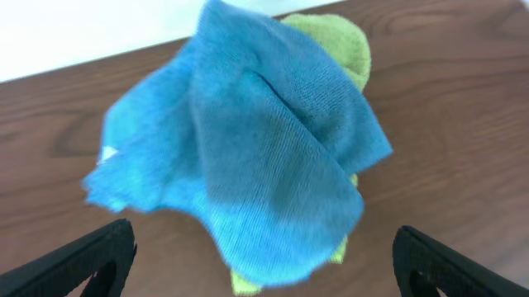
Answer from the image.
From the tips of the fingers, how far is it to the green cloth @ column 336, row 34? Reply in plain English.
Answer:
About 205 millimetres straight-line.
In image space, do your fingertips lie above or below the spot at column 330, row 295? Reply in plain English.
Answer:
In the shot, the fingertips are above the spot at column 330, row 295.
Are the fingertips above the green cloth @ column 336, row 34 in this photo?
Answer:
No.
